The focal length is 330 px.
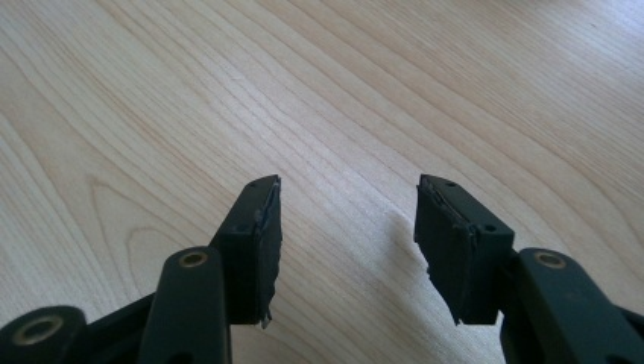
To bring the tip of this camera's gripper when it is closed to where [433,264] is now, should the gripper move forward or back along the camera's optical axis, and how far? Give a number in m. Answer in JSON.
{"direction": "back", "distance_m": 0.025}

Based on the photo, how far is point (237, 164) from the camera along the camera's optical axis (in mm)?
134

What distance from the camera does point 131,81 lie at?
0.491 feet

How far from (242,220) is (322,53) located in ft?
0.338

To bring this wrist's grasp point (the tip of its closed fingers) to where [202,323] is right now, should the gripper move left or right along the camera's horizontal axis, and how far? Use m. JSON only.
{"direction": "left", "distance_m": 0.027}

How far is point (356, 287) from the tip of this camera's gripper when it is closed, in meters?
0.031

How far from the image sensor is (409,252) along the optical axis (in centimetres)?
12.0

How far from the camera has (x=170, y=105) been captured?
145mm

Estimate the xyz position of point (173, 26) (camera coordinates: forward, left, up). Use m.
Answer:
(0.160, 0.072, 0.076)

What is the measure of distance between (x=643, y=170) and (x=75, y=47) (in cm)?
25.2

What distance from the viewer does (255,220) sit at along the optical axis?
74mm

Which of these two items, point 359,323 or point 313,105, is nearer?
point 359,323

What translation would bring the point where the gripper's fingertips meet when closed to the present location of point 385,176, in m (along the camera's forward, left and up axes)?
(0.017, -0.016, 0.008)

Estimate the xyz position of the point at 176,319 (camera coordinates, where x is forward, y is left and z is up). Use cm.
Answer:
(5.2, 2.3, -2.2)

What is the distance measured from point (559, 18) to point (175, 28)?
0.596 ft

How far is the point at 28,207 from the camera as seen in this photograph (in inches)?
5.16

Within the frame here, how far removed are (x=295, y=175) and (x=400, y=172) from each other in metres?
0.041

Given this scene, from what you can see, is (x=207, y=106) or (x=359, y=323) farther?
(x=207, y=106)

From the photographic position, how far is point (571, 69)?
0.143 meters

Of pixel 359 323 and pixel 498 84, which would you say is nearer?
pixel 359 323

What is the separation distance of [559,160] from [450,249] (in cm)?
8.5

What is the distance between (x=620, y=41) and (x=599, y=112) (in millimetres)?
40

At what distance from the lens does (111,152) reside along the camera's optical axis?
138 mm

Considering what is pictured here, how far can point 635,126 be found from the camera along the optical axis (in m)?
0.133

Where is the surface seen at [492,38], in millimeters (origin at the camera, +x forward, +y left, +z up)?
(150, -78, 65)
